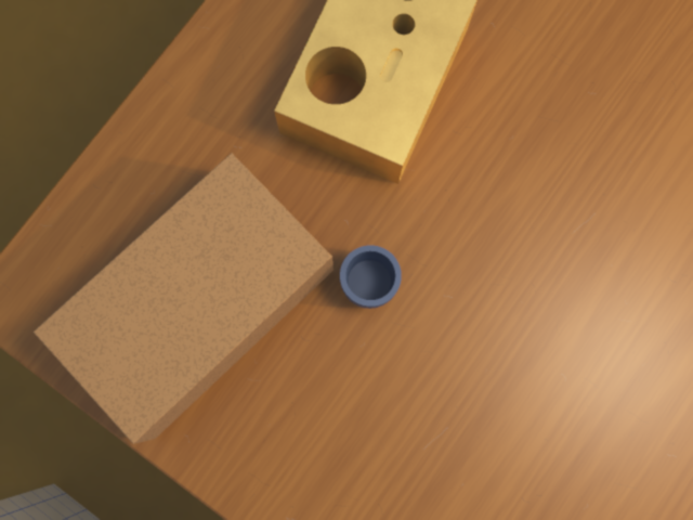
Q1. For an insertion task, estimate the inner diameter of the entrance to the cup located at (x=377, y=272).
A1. about 4 cm

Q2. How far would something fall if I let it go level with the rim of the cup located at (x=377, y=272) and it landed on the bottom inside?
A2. about 3 cm

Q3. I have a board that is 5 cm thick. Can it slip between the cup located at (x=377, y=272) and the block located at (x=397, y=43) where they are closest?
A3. yes

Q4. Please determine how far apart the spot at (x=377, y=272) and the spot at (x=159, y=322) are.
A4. about 19 cm

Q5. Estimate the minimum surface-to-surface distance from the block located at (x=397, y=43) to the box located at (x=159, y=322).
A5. about 5 cm

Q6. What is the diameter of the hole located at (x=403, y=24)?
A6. about 2 cm

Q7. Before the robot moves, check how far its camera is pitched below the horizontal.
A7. about 81 degrees

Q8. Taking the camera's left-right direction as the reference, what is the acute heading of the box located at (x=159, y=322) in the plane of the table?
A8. about 44 degrees

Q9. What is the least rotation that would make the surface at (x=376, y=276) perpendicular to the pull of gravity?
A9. about 0 degrees

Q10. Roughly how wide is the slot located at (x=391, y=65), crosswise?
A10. about 1 cm

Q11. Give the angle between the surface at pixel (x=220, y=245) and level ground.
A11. about 0 degrees

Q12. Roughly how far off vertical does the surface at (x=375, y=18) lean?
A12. about 90 degrees

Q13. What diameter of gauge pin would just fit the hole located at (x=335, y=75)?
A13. about 5 cm

